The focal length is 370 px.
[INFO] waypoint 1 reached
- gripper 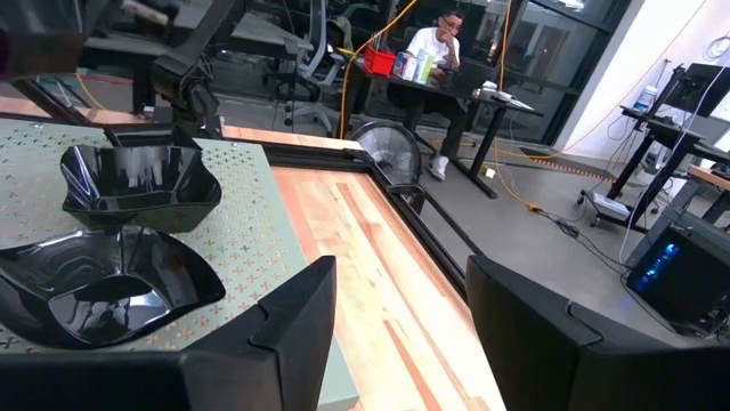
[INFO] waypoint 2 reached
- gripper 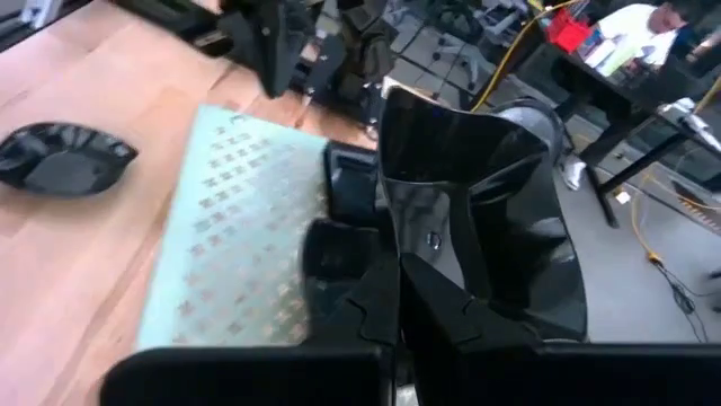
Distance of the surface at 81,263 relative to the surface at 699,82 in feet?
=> 10.3 feet
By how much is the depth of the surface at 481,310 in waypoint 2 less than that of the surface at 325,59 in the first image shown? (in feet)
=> 11.0 feet
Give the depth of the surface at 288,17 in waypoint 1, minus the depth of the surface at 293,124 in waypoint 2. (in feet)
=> 9.0 feet
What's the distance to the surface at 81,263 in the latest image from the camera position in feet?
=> 1.0 feet
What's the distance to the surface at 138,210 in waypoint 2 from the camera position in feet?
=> 1.1 feet
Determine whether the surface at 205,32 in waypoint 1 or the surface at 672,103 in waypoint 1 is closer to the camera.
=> the surface at 205,32 in waypoint 1
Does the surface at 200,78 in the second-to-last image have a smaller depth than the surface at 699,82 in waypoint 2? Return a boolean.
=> true
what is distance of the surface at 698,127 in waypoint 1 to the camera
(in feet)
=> 9.6 feet
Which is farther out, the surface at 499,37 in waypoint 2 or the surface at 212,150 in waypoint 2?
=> the surface at 499,37 in waypoint 2
